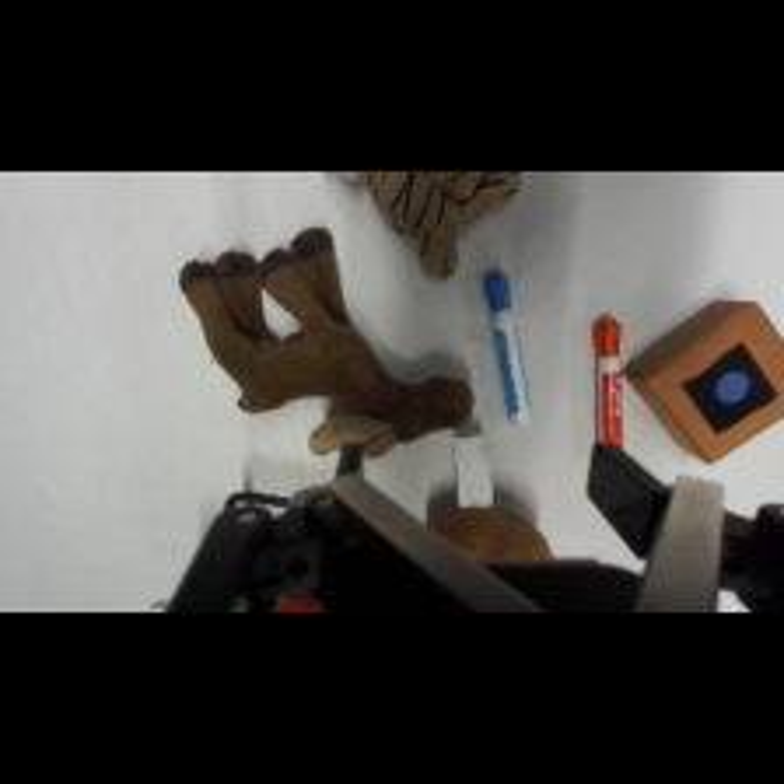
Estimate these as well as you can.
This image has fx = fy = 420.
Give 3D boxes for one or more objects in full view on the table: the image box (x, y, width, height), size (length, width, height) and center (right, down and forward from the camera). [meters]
brown plush toy: [182, 231, 290, 227], [0.215, 0.132, 0.067], [-0.060, -0.029, 0.319] m

